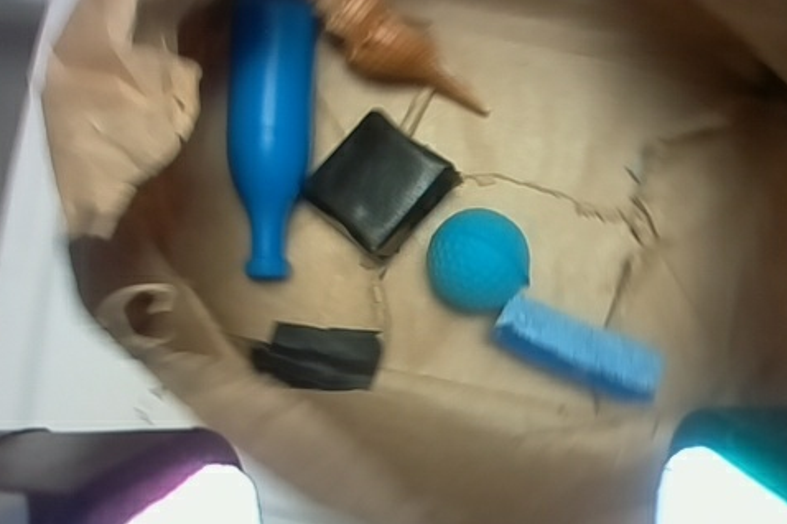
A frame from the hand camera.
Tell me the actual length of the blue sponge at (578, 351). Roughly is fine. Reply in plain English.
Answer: 67 millimeters, roughly.
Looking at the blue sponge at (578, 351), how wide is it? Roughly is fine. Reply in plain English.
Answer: Approximately 22 millimeters.
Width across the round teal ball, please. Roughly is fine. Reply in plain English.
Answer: Looks like 40 millimeters.
